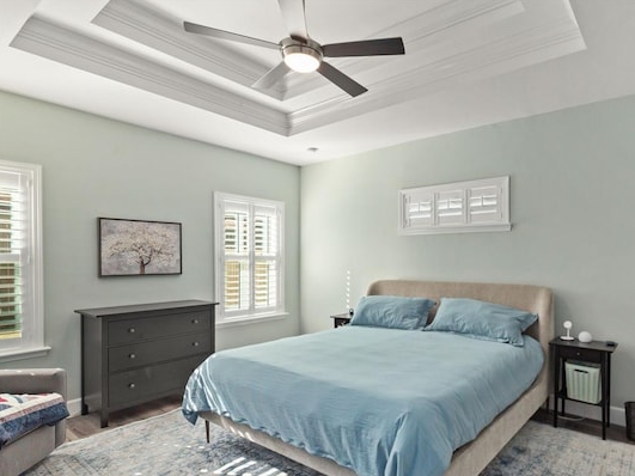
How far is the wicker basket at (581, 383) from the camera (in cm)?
319.3
